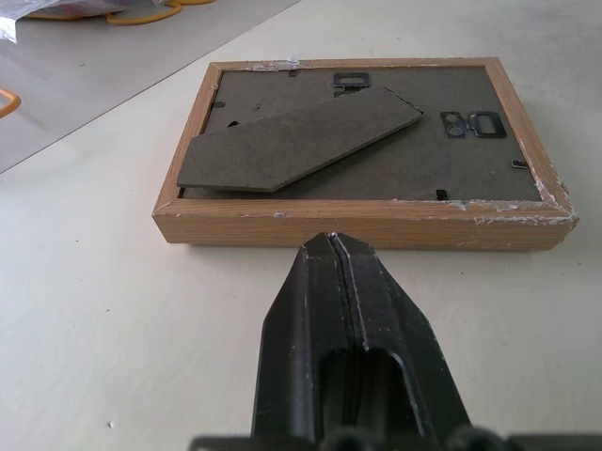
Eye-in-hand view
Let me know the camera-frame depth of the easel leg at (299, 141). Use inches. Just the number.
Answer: 6.9
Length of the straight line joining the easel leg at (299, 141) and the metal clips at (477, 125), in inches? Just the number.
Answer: 3.9
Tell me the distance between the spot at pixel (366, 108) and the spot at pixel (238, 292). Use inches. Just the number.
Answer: 4.6
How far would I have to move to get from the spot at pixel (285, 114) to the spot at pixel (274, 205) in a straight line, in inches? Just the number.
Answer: 2.1
